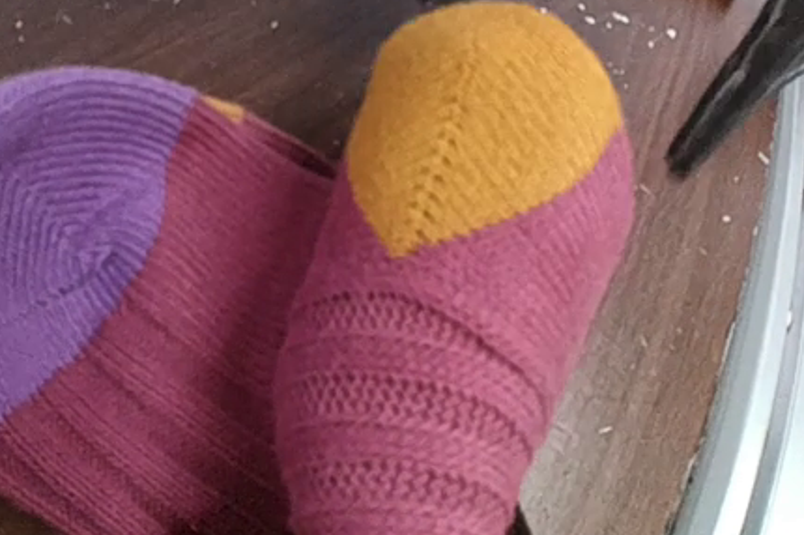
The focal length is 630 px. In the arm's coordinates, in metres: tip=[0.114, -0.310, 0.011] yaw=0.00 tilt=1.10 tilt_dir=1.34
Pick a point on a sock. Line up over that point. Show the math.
Sock: pixel (473, 232)
Where the gripper would land: (407, 497)
Error right in the picture ≈ -0.007 m (measured parallel to the ground, though from here the point appears right of the landing spot)
Error up in the picture ≈ 0.029 m
Picture right, in the arm's axes = (cos(yaw), sin(yaw)) = (cos(0.00), sin(0.00)) = (1.000, 0.000)
Picture up, in the arm's axes = (-sin(yaw), cos(yaw)) = (0.000, 1.000)
Move = error right · picture right + error up · picture up = -0.007 · (1.000, 0.000) + 0.029 · (0.000, 1.000) = (-0.007, 0.029) m
New position = tip + move = (0.114, -0.310) + (-0.007, 0.029) = (0.107, -0.281) m
Distance to move = √((-0.007)² + 0.029²) = 0.030 m
Lined up before the move (within 0.02 m)? 0.030 ≥ 0.02, so no
